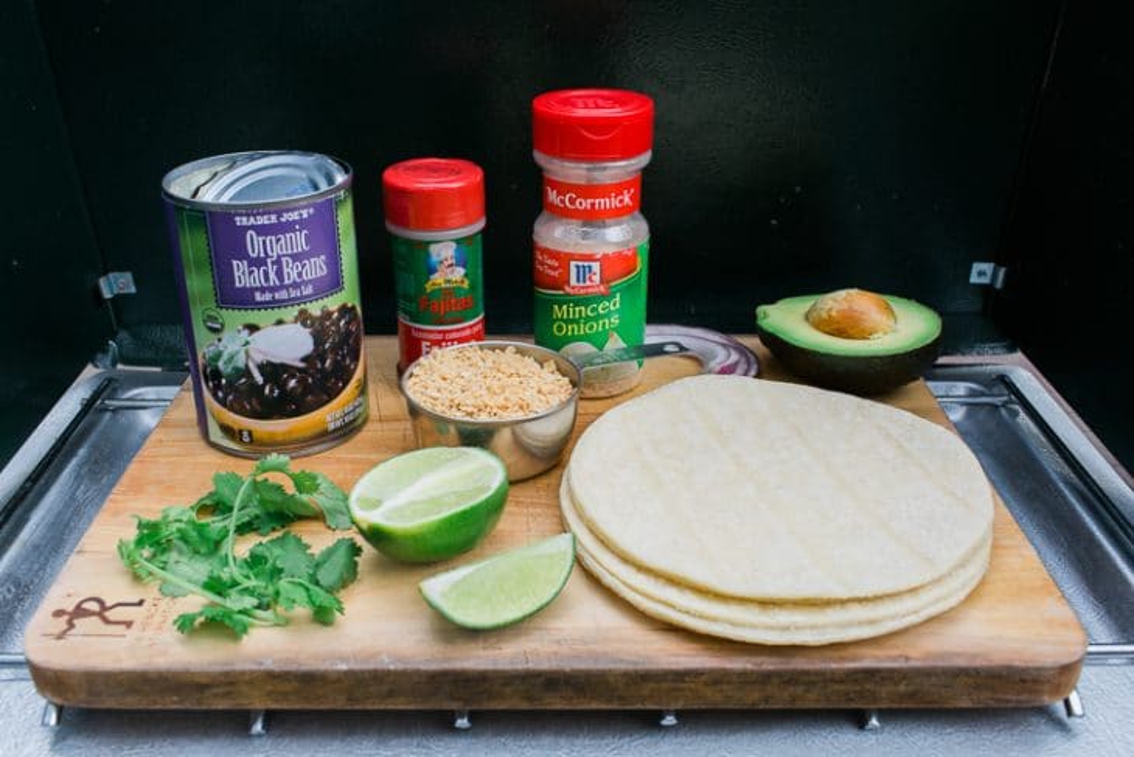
From where this photo was taken, how far away is the avocado half at (852, 353)? (in centimetres) No need to be exact.

67

From where this photo was taken, how far away is the can lid at (255, 177)? (in centimetres) No need to be exact.

63

From where this photo was taken, how far away is point (249, 322)? (in centimetres) No need to be exact.

63

From where this photo was taken, how far away is the can of black beans? (in centimetres) No need to be exact.

62

